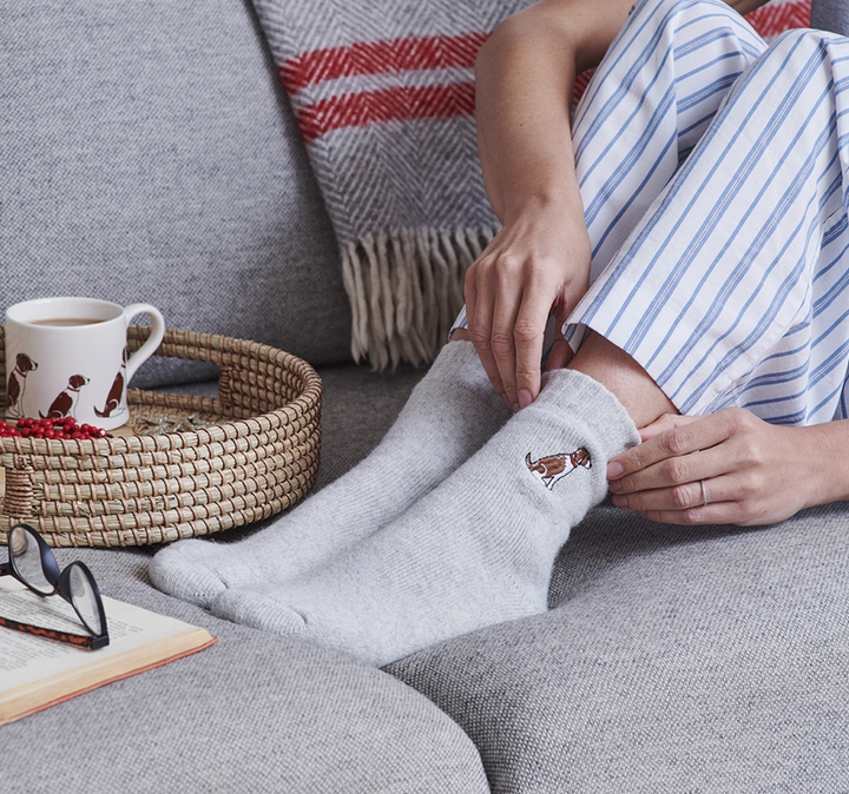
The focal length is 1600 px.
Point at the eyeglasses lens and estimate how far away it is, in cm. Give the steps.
Location: (85, 599)
Edges: (72, 563), (97, 633)
Span in the image = sqrt((97 - 72)^2 + (633 - 563)^2) = 74 px
Real span: about 4.6 cm
Depth = focal length * real span / span in the image = 1600 * 4.6 / 74 = 99.5 cm
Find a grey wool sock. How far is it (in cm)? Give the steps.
Location: (459, 536)
Edges: (307, 639), (632, 423)
Span in the image = sqrt((632 - 307)^2 + (639 - 423)^2) = 390 px
Real span: about 27.5 cm
Depth = focal length * real span / span in the image = 1600 * 27.5 / 390 = 112.8 cm
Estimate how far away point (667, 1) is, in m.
1.312
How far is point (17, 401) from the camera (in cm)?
127.0
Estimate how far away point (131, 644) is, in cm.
98.4
